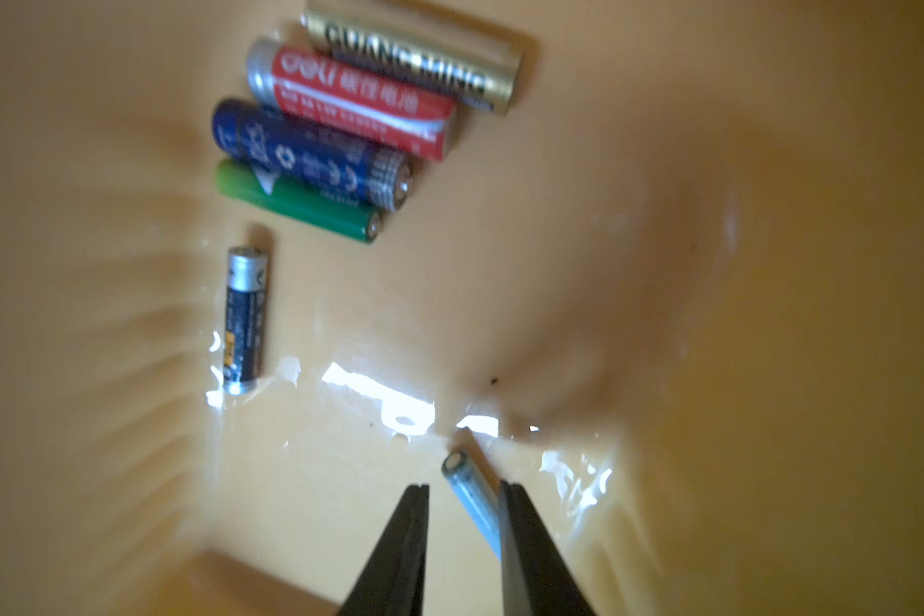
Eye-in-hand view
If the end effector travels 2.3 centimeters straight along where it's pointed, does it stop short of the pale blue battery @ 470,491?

No

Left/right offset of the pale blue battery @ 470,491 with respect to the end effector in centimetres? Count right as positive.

+0.4

